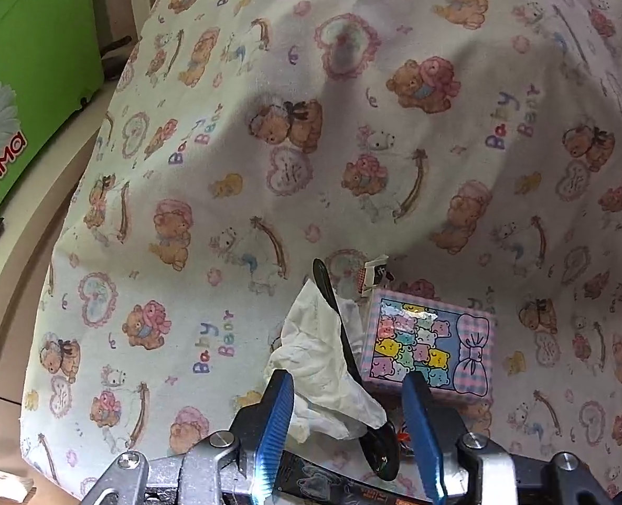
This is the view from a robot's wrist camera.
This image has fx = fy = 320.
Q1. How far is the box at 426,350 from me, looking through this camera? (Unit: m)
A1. 0.147 metres

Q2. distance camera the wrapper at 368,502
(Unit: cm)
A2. 12.3 centimetres

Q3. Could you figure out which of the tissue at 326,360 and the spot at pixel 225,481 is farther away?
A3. the tissue at 326,360

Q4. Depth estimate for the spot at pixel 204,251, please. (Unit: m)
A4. 0.188 metres

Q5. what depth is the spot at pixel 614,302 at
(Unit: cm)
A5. 19.3 centimetres

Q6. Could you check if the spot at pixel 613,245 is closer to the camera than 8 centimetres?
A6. nope

